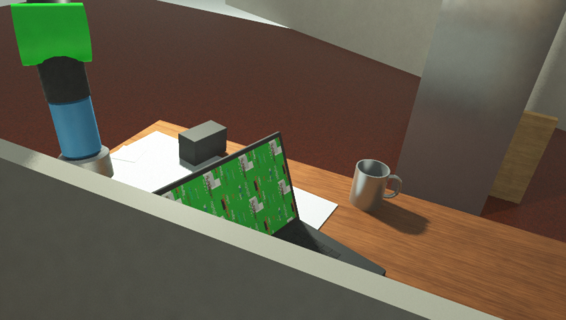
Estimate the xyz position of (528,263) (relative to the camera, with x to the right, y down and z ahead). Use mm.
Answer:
(516, 216, 931)

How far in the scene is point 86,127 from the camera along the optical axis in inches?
20.07

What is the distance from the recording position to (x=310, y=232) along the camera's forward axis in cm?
92.2

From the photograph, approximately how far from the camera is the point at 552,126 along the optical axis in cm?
238.7

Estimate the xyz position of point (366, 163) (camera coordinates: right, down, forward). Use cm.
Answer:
(19.8, 0.9, 104.8)

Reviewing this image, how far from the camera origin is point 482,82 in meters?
2.174

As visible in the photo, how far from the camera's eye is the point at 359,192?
39.93 inches

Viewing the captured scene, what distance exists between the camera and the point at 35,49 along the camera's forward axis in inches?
17.79

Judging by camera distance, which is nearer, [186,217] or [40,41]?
[186,217]

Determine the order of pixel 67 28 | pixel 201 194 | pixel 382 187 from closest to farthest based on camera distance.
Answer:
pixel 67 28 → pixel 201 194 → pixel 382 187

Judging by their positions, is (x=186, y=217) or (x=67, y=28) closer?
(x=186, y=217)

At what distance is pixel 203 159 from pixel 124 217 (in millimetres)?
821

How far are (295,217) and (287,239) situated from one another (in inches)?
2.53

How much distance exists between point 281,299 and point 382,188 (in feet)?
2.462

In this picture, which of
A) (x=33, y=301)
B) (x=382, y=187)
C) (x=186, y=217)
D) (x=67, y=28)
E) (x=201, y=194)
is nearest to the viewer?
(x=186, y=217)

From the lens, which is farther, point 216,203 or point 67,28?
point 216,203

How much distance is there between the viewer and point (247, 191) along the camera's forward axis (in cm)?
83.7

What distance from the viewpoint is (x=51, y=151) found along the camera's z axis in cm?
264.5

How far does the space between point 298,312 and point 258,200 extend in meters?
0.576

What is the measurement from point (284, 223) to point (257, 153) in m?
0.165

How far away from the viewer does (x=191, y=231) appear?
0.292m

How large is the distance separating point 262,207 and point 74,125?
43.7 centimetres

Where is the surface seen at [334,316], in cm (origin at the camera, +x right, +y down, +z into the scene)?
(3.2, 9.7, 27.6)
